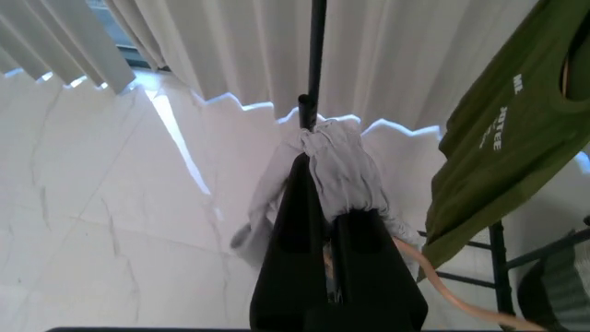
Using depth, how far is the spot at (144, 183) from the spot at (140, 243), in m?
Best guess: 0.28 m.
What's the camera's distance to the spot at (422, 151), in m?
1.39 m or so.
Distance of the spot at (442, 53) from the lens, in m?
Estimated at 1.05 m.
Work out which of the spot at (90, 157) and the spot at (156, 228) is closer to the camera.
It looks like the spot at (156, 228) is nearer.
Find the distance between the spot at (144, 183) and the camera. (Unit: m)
I'd estimate 1.35 m.
